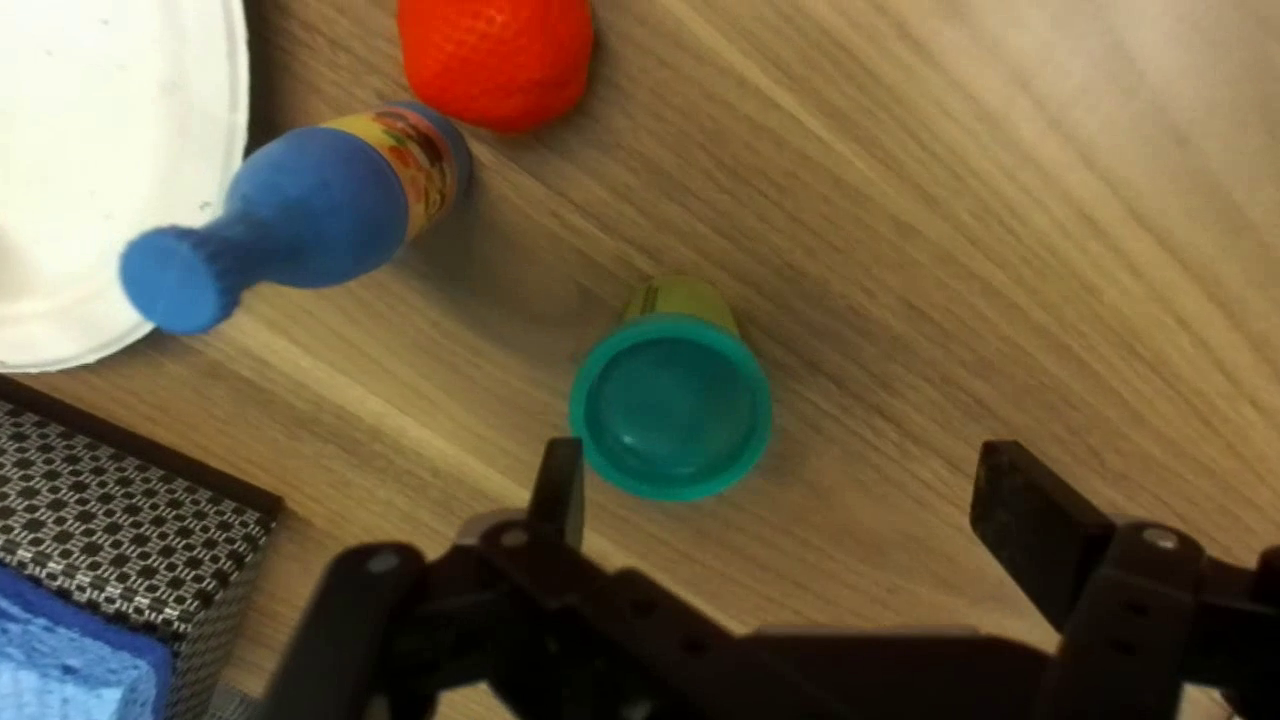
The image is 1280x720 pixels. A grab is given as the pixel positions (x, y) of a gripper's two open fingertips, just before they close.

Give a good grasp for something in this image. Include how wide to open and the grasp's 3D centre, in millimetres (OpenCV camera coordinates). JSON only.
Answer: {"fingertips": [[546, 353], [803, 374]], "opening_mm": 73, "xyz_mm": [9, 0, 207]}

